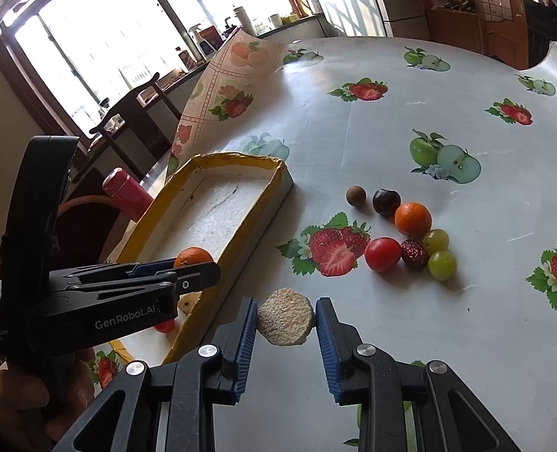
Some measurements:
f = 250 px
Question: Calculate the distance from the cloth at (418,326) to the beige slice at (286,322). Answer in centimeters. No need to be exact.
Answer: 12

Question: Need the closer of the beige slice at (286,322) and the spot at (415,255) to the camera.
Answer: beige slice at (286,322)

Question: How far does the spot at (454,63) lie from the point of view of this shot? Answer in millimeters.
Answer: 302

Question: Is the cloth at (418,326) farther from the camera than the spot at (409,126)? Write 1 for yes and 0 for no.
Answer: 0

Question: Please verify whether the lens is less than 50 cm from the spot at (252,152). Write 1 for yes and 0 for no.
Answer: 1

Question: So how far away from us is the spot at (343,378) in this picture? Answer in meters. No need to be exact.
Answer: 0.07

